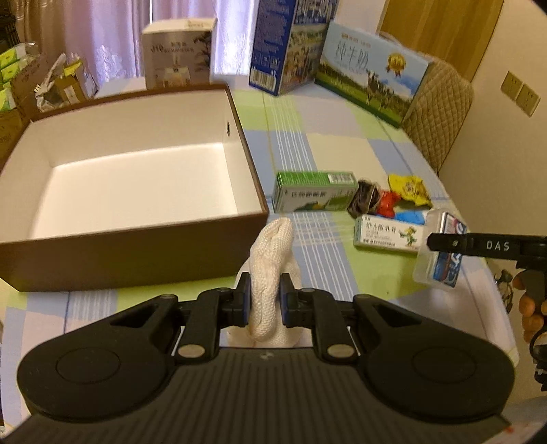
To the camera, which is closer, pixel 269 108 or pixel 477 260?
pixel 477 260

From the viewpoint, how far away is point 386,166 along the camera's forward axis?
456 mm

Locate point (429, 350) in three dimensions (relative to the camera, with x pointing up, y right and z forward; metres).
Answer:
(-0.037, 0.044, 0.052)

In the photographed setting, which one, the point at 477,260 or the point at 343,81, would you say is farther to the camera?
the point at 343,81

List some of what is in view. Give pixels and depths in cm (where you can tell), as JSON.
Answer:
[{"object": "white carton", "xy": [178, 51], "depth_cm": 36.5}, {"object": "cream knitted cloth", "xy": [272, 253], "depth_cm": 13.9}, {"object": "green box", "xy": [315, 195], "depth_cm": 33.3}, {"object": "white medicine box", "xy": [386, 236], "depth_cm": 31.6}, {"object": "case", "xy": [441, 256]}, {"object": "open brown box", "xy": [137, 260], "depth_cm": 20.6}]

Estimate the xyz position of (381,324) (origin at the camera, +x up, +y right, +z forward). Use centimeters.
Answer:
(-3.4, 3.6, 6.9)

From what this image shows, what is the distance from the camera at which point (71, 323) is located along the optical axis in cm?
20.7

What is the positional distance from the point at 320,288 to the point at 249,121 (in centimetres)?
34.0

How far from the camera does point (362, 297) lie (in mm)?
91

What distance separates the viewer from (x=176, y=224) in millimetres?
181

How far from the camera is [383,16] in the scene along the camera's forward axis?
492 mm

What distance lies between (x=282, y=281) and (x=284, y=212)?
0.754 feet

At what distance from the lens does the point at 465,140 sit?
29.46 inches

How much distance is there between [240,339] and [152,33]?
1.550 feet

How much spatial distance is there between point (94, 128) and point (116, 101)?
61 millimetres

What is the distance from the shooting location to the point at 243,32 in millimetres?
1149

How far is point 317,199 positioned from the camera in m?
0.341
